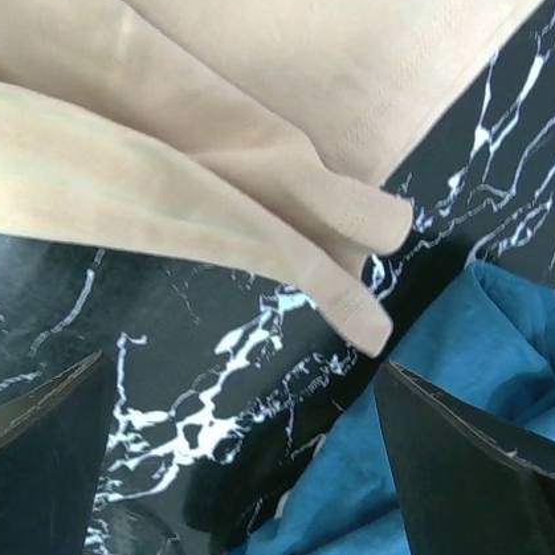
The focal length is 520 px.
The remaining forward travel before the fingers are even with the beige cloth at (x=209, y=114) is 3 inches.
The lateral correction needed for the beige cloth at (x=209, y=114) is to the left.
